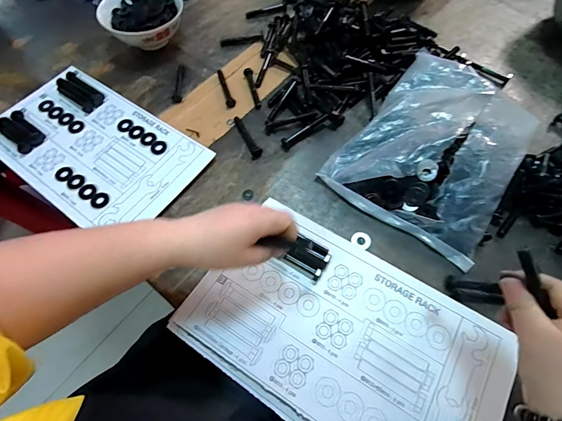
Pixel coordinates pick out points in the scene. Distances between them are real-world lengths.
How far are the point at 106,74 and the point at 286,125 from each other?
0.333 meters

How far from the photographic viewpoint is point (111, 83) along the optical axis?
0.557 m

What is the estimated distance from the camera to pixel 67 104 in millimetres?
538

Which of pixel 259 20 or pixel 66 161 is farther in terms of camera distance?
pixel 259 20

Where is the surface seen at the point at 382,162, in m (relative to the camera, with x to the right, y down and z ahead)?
(0.133, -0.064, 0.429)

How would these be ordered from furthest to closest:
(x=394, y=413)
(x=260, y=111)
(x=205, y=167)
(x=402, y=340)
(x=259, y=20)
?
(x=259, y=20) > (x=260, y=111) > (x=205, y=167) > (x=402, y=340) > (x=394, y=413)

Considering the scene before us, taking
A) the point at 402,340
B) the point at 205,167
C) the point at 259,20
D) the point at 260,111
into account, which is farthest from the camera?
the point at 259,20

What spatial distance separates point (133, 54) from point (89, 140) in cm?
20.2

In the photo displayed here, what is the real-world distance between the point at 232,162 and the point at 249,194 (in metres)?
0.061

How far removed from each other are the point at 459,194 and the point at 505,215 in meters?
0.084

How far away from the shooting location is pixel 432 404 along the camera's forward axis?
329 mm

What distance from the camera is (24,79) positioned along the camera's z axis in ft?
1.958

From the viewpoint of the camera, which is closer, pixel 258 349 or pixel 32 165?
pixel 258 349

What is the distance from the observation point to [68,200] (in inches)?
17.57

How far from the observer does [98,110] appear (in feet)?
1.717

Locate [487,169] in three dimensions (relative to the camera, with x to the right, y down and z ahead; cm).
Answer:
(25.6, -5.1, 40.5)

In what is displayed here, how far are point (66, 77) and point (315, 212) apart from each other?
482 mm

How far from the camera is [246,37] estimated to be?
0.604 metres

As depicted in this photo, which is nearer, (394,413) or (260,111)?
(394,413)

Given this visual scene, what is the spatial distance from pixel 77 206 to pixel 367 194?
39.1 centimetres

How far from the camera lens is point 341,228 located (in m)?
0.430

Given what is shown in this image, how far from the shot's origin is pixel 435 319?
366 millimetres

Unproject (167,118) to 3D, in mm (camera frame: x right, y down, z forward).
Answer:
(-181, -147, 520)
